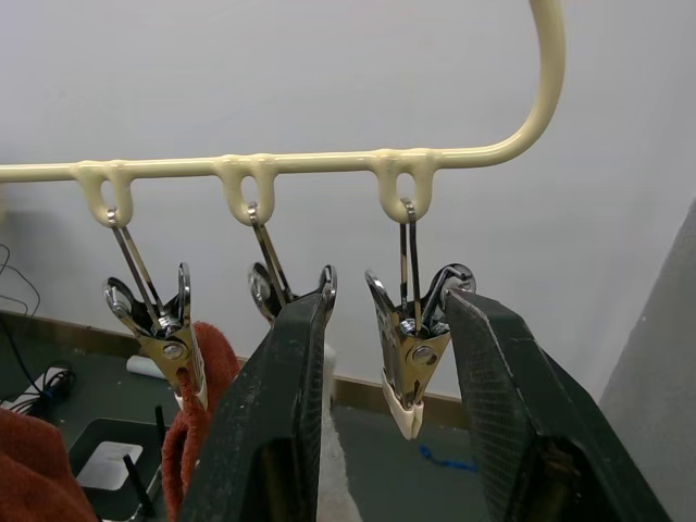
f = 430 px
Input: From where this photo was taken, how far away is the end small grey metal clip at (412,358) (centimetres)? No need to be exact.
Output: 14cm
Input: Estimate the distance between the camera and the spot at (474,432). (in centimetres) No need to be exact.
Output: 8cm
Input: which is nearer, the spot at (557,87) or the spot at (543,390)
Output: the spot at (543,390)
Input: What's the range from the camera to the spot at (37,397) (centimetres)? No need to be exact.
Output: 103cm
